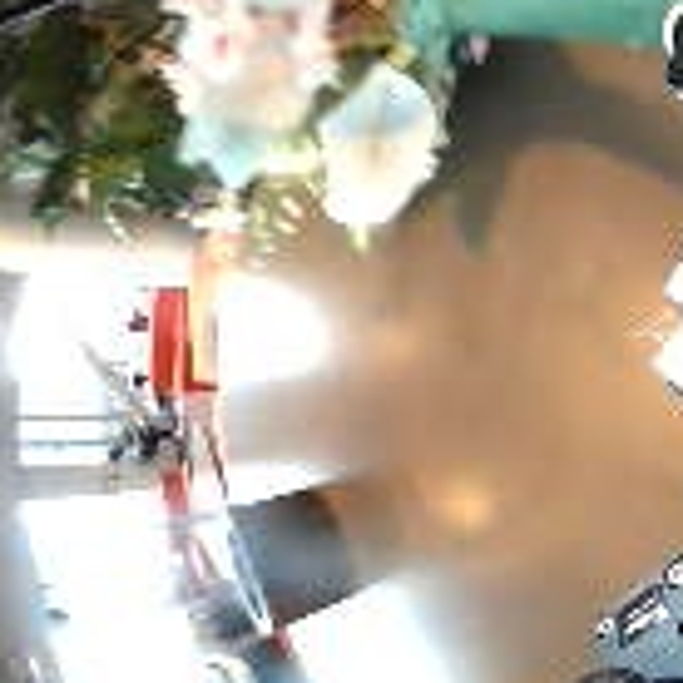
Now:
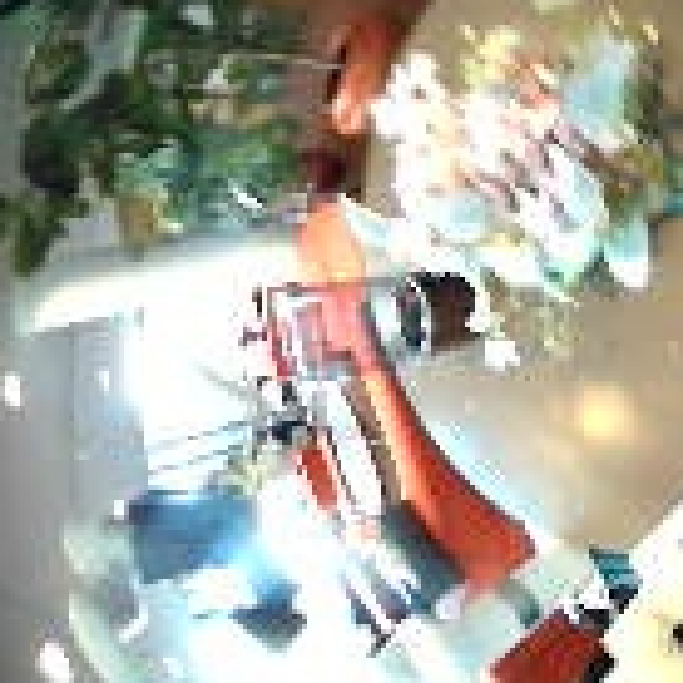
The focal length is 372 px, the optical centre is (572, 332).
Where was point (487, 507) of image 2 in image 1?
hidden
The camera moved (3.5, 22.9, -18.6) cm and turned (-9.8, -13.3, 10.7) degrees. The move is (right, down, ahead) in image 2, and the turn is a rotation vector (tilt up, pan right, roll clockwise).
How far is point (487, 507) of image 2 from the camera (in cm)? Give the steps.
Match in image 1: hidden, so can't triangulate
Estimated depth ≈ 123.0 cm
